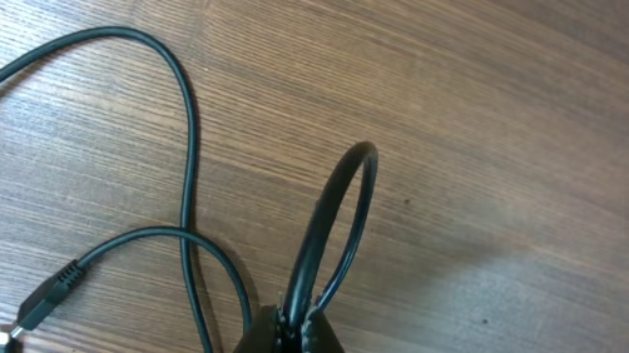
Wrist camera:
Of the spot at (239, 250) and the spot at (550, 209), the camera is farther from the spot at (550, 209).
Seen from the camera, the spot at (441, 1) lies at a depth of 27 centimetres.
The Euclidean distance from the spot at (520, 225) to the spot at (441, 1) measures 16 centimetres.
The z-distance from the camera to the spot at (466, 312) is 29 centimetres.
